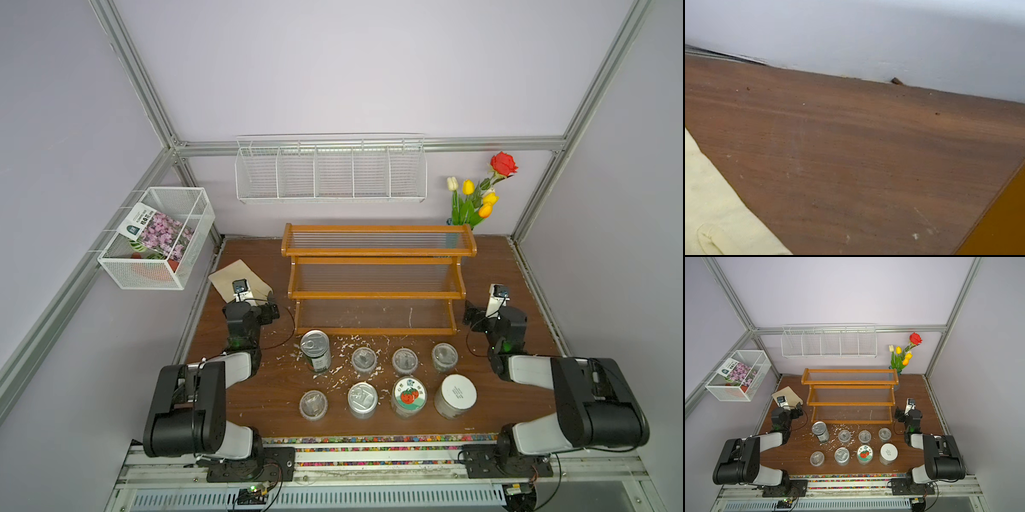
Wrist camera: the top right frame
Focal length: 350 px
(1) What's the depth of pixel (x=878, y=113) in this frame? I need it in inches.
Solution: Close to 15.7 in.
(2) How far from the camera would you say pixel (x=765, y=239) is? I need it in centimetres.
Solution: Pixel (x=765, y=239) sits about 23.1 cm away.
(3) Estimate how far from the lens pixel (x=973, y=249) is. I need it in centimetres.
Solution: The camera is 22.5 cm from pixel (x=973, y=249).
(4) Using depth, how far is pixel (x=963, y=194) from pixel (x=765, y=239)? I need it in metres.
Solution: ~0.179 m
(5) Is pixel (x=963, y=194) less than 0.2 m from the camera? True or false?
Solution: False.
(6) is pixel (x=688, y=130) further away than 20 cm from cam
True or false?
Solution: True.
